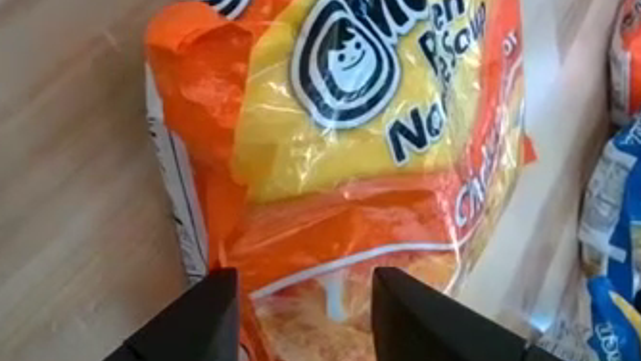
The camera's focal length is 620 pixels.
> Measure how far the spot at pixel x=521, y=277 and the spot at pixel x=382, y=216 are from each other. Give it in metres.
0.187 m
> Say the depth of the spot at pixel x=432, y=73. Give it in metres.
0.130 m
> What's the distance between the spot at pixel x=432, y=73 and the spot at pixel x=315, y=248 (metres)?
0.046 m
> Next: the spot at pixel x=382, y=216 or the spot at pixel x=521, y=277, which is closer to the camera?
The spot at pixel x=382, y=216
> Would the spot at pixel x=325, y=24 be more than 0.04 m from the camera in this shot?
Yes
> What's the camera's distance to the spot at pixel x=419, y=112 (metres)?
0.125 m
